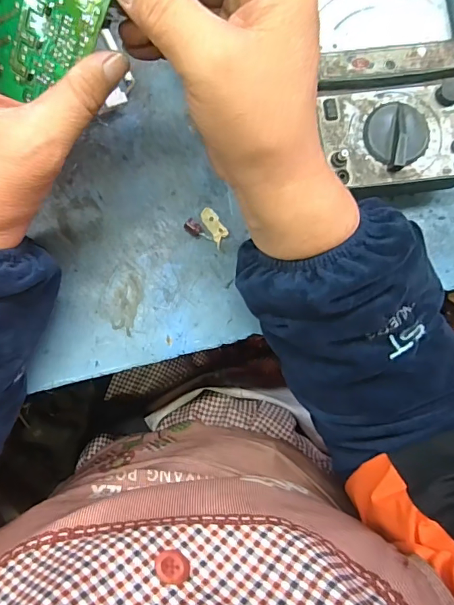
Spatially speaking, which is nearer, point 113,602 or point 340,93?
point 113,602

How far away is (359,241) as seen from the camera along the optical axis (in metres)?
0.27

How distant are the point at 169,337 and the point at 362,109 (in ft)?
0.72

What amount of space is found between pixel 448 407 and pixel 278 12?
0.26 m

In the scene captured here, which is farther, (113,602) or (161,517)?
(161,517)

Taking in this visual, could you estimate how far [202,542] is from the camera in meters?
0.23

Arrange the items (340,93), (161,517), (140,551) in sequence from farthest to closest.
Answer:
(340,93) → (161,517) → (140,551)

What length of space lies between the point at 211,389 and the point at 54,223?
0.820ft

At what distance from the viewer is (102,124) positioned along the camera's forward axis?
36.7 centimetres

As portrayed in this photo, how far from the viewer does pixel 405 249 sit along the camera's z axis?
0.891ft

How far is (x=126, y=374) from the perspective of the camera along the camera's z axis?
0.59 meters

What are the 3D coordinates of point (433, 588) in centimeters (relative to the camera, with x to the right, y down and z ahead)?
(9.5, 13.7, 22.7)

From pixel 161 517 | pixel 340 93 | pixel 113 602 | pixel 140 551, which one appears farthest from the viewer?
pixel 340 93

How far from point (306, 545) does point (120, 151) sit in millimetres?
308

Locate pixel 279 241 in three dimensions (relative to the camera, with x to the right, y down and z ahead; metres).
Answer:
(0.027, -0.035, 0.270)

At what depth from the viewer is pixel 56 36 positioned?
234mm

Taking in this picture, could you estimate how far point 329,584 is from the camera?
21.0 centimetres

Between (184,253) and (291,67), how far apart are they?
0.561 ft

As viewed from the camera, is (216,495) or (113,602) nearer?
(113,602)

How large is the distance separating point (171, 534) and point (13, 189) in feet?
0.65

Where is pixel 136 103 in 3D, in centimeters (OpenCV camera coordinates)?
(-7.8, -16.3, 37.1)

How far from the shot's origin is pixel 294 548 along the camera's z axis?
0.23 m

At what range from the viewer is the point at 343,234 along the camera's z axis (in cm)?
26.8
